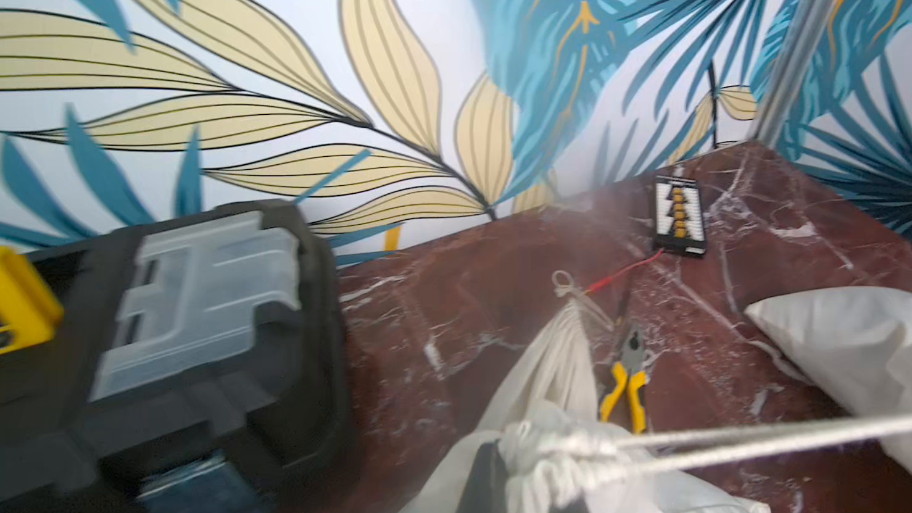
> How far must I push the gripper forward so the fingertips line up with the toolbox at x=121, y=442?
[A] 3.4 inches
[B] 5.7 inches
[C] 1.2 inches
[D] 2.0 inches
A
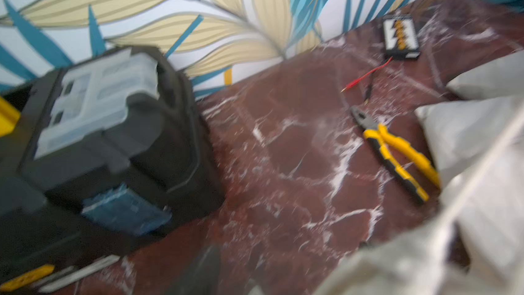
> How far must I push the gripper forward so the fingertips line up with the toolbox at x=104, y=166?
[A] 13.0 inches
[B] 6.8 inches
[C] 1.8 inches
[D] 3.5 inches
D
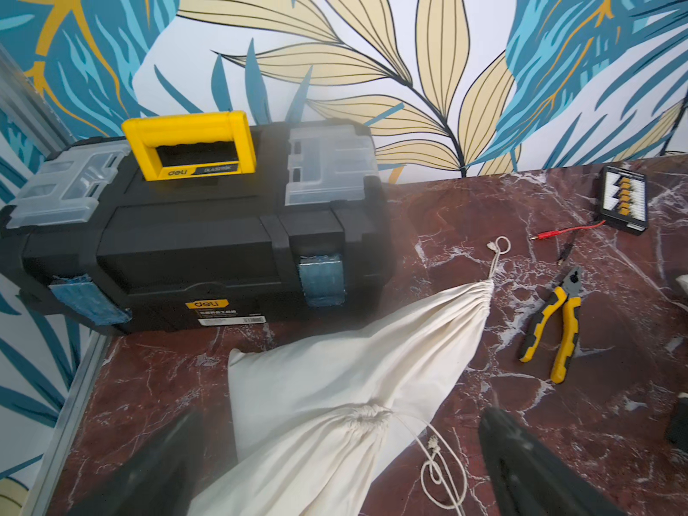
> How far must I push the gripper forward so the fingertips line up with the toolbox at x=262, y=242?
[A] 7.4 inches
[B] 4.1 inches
A
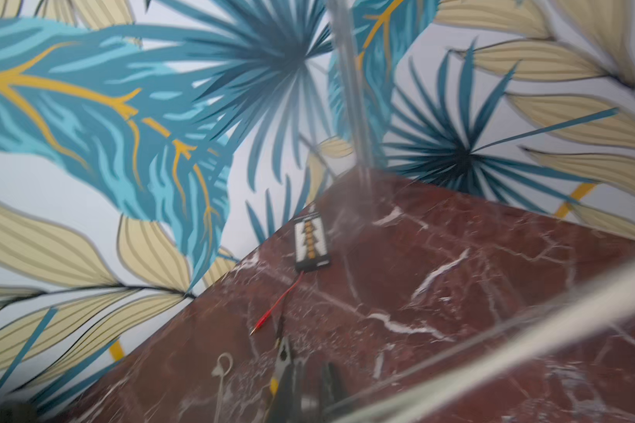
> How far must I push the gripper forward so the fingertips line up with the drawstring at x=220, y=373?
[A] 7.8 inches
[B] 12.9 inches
A
